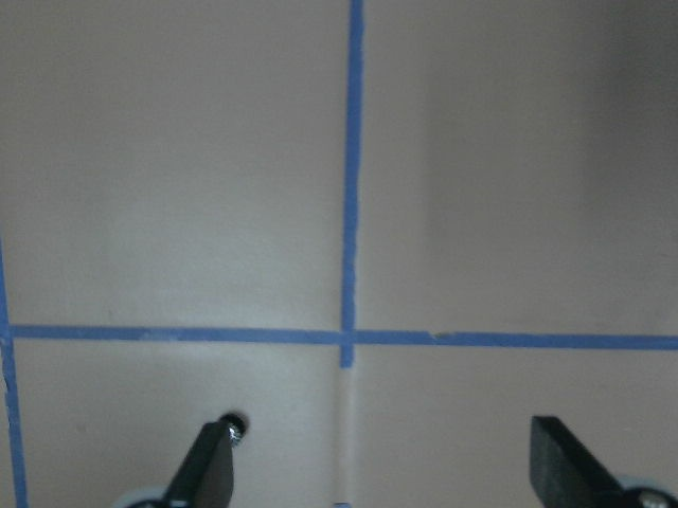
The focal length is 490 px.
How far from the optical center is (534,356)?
317mm

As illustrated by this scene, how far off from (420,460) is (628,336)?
0.159 m

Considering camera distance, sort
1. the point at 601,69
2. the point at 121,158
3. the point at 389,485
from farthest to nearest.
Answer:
the point at 389,485, the point at 121,158, the point at 601,69

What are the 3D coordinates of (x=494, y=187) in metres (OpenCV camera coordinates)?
(0.092, -0.039, 0.303)

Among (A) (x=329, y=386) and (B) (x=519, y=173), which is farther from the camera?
(A) (x=329, y=386)

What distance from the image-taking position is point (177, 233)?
316 mm

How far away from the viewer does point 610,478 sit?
0.112 metres

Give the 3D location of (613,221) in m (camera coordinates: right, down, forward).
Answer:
(0.166, -0.018, 0.302)

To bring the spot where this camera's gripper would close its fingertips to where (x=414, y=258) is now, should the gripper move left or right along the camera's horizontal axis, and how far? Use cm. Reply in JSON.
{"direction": "right", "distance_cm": 3.3}

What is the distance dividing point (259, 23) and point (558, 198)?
21.2 cm

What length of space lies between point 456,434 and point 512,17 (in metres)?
0.265

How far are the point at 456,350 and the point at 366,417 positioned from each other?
2.96 inches

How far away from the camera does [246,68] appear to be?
11.79 inches

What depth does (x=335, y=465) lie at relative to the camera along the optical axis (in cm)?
33.4

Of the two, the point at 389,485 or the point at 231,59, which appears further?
the point at 389,485

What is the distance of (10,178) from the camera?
31.7cm

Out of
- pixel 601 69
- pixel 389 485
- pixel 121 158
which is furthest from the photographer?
pixel 389 485

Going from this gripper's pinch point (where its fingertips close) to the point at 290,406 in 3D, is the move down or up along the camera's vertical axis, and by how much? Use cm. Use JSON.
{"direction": "down", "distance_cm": 4.5}

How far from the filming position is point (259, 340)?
0.323m

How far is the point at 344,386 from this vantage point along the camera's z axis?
1.069 ft

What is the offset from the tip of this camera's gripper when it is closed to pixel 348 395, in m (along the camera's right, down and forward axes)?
(-0.009, 0.036, 0.167)

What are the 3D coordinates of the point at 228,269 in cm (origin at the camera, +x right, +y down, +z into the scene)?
(-7.6, 1.2, 31.8)

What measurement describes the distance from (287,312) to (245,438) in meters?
0.094

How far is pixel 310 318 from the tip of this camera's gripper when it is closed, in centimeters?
16.5

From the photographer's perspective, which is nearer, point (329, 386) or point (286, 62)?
point (286, 62)

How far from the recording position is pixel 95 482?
0.346m

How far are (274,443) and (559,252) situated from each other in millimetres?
226
